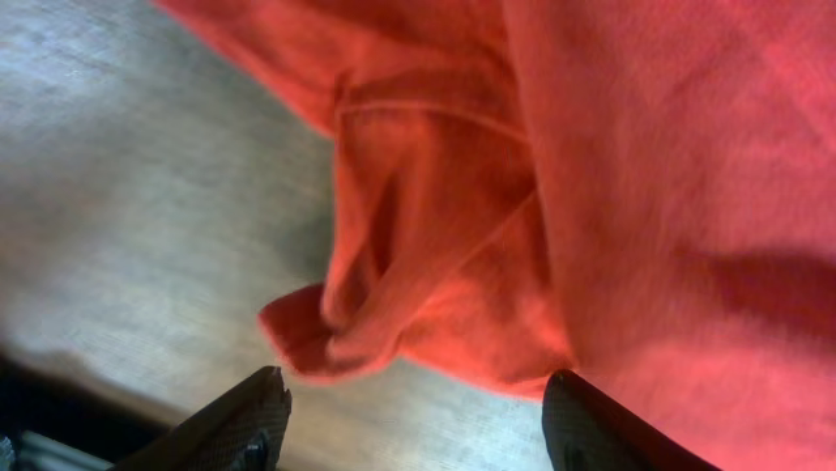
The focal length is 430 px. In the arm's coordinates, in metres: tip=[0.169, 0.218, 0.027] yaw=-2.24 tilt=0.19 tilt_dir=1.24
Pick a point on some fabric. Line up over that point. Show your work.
Fabric: at (584, 158)
Going straight down, the gripper lands at: (430, 320)
Gap right in the image ≈ 0.032 m
Gap up in the image ≈ 0.046 m
Image right, in the arm's axes = (cos(yaw), sin(yaw)) = (cos(-2.24), sin(-2.24)) = (-0.620, -0.784)
Image up, in the arm's axes = (-sin(yaw), cos(yaw)) = (0.784, -0.620)
Move = gap right × image right + gap up × image up = 0.032 × (-0.620, -0.784) + 0.046 × (0.784, -0.620) = (0.016, -0.054) m
Goal = tip + move = (0.169, 0.218) + (0.016, -0.054) = (0.185, 0.164) m
Length of the move = √(0.016² + (-0.054)²) = 0.056 m
Already lined up (within 0.02 m)? 0.056 ≥ 0.02, so no
